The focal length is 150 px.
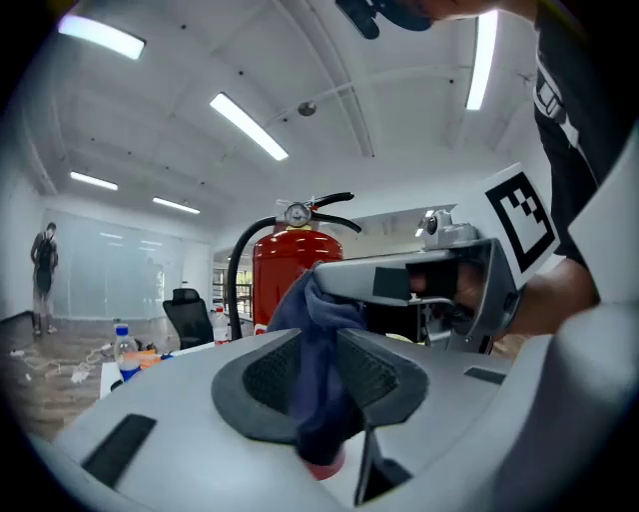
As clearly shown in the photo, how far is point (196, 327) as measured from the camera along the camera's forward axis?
1204mm

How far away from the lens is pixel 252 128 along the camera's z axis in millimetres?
1382

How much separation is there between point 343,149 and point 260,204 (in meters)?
2.47

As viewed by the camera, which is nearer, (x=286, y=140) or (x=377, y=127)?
(x=377, y=127)

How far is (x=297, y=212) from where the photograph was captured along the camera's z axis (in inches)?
7.77

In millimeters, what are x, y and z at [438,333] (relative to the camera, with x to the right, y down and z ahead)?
(90, 59, 90)

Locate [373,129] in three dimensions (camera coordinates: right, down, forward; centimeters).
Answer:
(90.8, -215.5, 204.8)

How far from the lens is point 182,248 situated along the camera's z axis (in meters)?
3.58

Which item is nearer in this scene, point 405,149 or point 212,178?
point 405,149

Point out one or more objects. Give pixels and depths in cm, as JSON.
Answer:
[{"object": "cloth", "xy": [317, 301], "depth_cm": 11.0}]

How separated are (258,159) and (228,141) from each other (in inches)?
29.27

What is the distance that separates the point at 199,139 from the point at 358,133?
9.837ft

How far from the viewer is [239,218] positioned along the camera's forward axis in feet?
13.49

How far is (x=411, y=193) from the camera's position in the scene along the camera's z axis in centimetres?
230.9

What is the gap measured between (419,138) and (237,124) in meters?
3.00

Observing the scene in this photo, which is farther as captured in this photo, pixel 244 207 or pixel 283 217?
pixel 244 207

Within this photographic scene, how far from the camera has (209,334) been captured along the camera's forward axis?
1.29 metres

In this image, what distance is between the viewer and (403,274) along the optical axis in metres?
0.09
